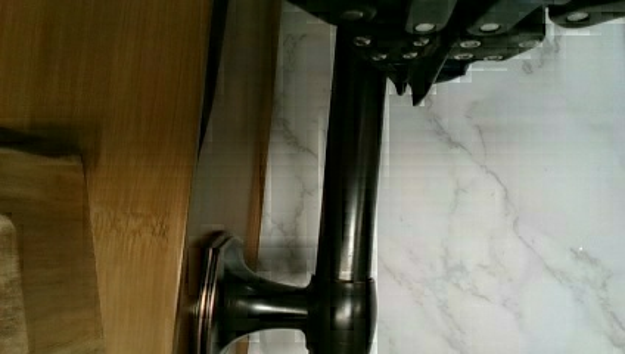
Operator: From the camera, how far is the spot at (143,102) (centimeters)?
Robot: 12.7cm.
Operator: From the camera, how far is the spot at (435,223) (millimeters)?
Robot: 246mm.
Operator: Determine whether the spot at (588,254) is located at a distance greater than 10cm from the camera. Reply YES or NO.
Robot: YES.
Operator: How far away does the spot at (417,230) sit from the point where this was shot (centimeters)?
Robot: 24.6cm.
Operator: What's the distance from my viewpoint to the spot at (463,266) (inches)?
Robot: 9.6in.
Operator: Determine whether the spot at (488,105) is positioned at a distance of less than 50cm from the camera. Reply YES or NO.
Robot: YES.
